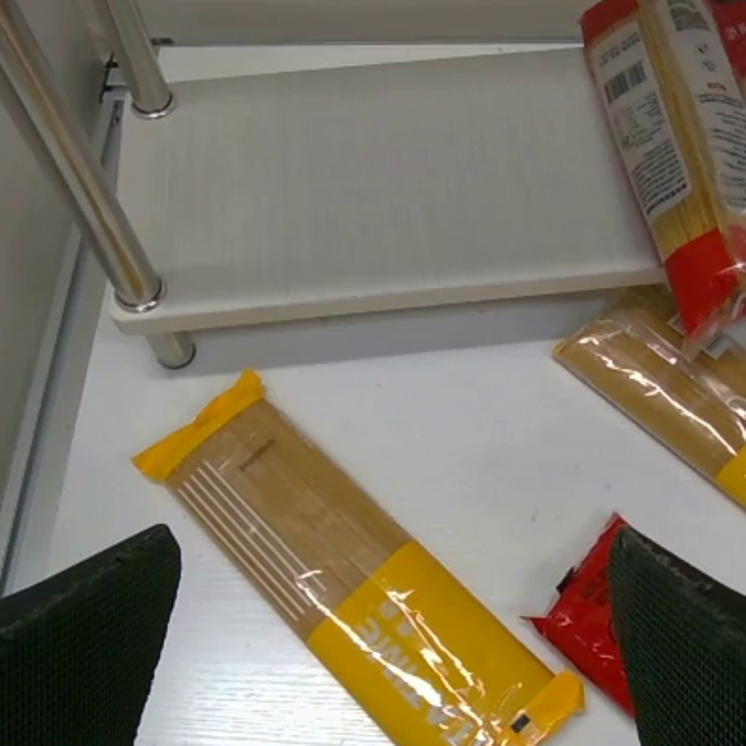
Dragging the mouse pointer from the red pack at (579, 626) to the yellow pack at (437, 671) in this image, which way would it move, left or right?
(A) right
(B) left

B

Which way would you flick the yellow pack at (437, 671), right or left from the camera's view, to widen its gap to the red pack at (579, 626)?
(A) left
(B) right

A

